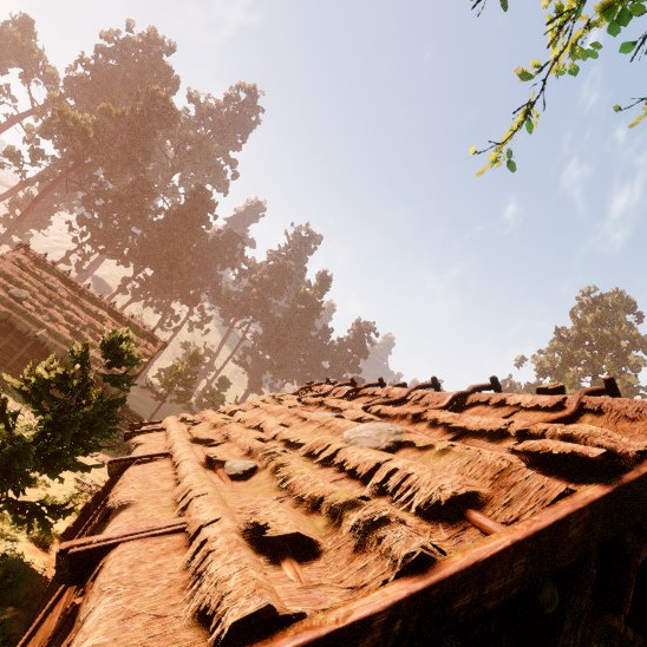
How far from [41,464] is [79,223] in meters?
49.3

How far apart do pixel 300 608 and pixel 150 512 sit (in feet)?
9.46

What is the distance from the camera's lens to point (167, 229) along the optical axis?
53695mm

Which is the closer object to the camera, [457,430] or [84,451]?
[457,430]

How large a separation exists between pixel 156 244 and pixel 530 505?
5867 centimetres

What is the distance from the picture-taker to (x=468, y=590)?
2492 mm

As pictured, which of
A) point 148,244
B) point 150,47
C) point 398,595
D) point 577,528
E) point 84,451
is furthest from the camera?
point 150,47

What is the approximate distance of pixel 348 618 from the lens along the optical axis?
2187mm

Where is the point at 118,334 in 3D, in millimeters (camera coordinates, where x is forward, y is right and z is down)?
(9676, -5267, 263)

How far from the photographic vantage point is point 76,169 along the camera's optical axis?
50.8 m

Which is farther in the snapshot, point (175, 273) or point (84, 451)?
point (175, 273)

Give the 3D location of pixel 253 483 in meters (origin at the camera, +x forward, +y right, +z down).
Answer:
(4.97, -0.91, 2.05)

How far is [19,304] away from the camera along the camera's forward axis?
24561mm

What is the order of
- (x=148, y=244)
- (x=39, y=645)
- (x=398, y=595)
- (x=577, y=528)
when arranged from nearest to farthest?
(x=398, y=595)
(x=577, y=528)
(x=39, y=645)
(x=148, y=244)

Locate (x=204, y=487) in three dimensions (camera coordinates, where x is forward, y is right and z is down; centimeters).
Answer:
(446, -138, 188)

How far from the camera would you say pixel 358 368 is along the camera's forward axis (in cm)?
7144

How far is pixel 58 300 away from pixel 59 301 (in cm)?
12

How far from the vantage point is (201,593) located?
253 cm

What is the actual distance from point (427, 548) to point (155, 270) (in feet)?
194

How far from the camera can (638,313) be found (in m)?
62.3

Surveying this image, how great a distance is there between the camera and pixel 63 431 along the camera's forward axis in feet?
28.6

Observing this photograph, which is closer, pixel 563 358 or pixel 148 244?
pixel 148 244

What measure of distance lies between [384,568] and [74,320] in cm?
3002
